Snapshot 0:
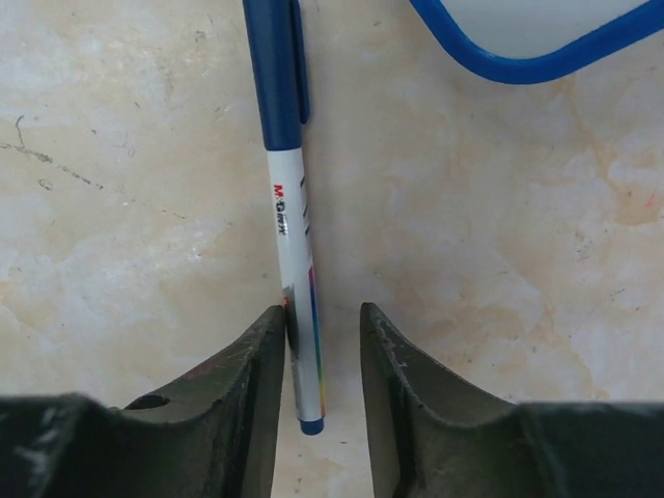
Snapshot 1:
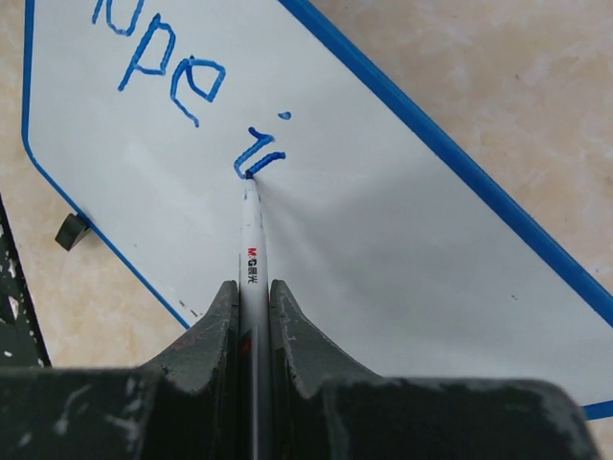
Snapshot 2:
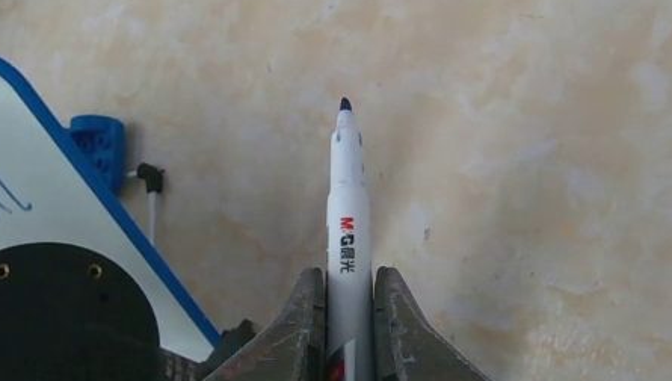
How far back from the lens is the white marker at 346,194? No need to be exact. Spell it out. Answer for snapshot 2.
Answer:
one hundred fifty-two millimetres
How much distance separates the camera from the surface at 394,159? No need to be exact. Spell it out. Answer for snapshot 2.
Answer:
three hundred seventy millimetres
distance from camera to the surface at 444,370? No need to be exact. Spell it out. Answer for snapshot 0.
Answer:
ninety-one millimetres
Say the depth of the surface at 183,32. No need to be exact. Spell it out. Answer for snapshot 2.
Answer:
four hundred seventy-five millimetres
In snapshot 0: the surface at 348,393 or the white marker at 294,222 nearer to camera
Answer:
the white marker at 294,222
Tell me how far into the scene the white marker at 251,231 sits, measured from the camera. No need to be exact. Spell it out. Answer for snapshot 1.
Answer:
one hundred fifty-one millimetres
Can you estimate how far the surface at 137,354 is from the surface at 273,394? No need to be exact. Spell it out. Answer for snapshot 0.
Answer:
seventy-seven millimetres
